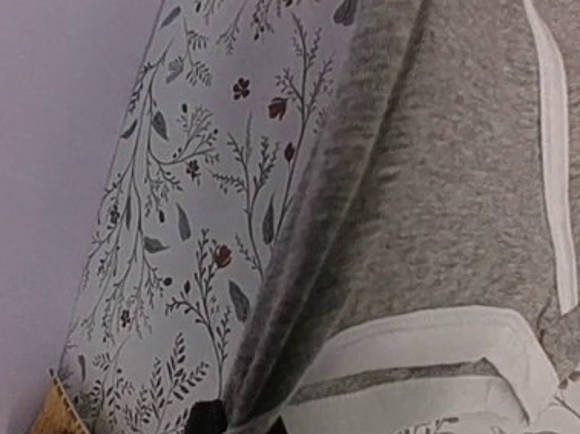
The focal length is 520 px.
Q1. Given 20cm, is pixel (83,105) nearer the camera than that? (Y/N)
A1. N.

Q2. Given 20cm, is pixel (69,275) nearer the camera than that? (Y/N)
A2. N.

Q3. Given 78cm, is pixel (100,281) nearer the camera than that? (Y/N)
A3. Y.

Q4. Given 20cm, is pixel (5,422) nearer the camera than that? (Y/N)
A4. N.

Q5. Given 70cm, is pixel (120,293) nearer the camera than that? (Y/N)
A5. Y.

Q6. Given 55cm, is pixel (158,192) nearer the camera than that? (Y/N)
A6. Y.

